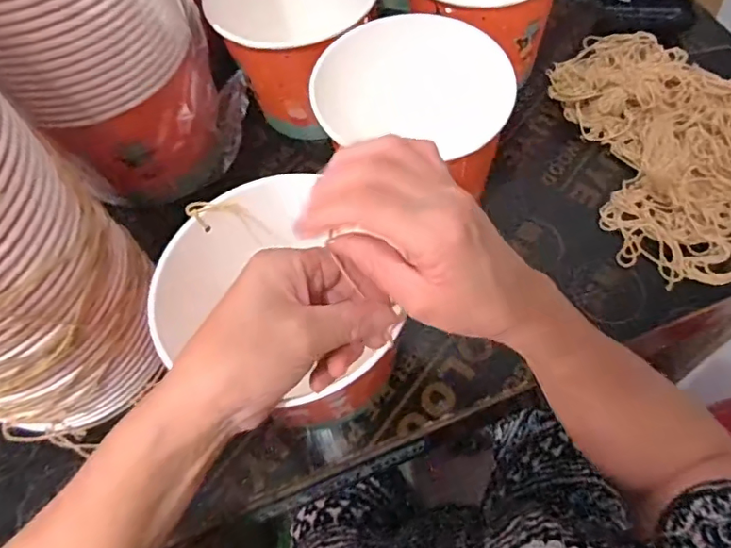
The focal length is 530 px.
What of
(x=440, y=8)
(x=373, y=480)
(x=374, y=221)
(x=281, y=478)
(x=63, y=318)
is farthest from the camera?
(x=373, y=480)

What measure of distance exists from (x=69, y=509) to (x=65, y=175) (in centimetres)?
20.5

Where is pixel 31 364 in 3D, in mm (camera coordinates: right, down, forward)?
(-210, 56, 360)

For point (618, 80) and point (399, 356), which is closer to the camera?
point (399, 356)

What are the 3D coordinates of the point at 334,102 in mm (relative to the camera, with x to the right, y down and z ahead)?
(-25, -147, 448)

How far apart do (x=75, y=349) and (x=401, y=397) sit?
9.28 inches

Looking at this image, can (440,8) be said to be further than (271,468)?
Yes

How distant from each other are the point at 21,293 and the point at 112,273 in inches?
3.14

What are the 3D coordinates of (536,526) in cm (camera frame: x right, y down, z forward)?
(10.9, 15.8, 33.1)

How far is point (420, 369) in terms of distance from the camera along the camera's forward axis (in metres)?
0.446

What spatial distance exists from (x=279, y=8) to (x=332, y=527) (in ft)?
1.940

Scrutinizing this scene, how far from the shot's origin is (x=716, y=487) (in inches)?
12.20

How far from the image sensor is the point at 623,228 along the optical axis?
47.6 centimetres

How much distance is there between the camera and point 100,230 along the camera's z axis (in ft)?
1.264

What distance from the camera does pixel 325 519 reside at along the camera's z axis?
25.41 inches

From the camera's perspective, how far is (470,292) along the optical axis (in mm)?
265

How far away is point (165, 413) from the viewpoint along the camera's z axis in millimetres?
252

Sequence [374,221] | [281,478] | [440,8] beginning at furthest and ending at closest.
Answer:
[440,8] → [281,478] → [374,221]

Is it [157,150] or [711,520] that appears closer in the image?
[711,520]

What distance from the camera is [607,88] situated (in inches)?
19.94

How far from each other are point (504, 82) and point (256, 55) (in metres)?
0.222

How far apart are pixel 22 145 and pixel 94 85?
0.326ft

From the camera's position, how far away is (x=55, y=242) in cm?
34.2
